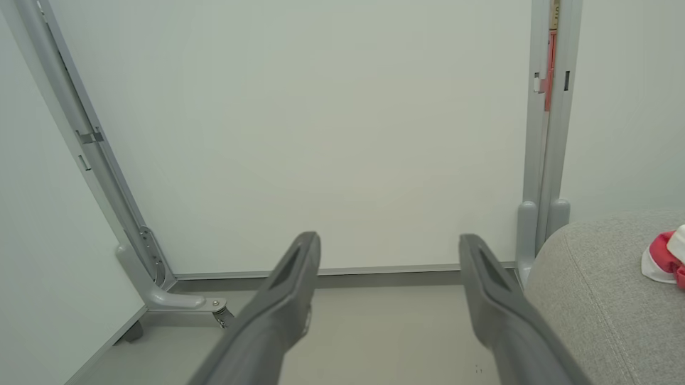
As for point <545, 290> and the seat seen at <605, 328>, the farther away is point <545, 290>.
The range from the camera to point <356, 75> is seventy centimetres.
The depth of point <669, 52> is fifty-five centimetres.
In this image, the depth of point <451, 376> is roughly sixty-two centimetres.
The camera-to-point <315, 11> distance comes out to sixty-seven centimetres.
